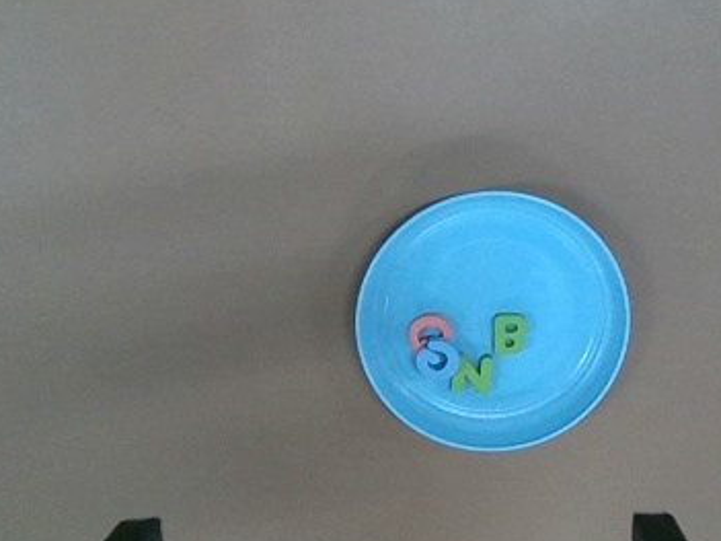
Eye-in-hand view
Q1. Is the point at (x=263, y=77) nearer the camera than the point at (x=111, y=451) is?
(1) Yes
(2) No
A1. (1) Yes

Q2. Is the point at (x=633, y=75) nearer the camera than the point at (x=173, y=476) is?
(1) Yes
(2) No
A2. (1) Yes

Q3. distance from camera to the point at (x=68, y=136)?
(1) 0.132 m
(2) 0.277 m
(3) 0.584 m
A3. (3) 0.584 m

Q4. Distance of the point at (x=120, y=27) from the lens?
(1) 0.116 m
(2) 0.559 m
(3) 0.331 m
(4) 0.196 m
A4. (2) 0.559 m

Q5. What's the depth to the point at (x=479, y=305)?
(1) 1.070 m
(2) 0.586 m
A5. (2) 0.586 m

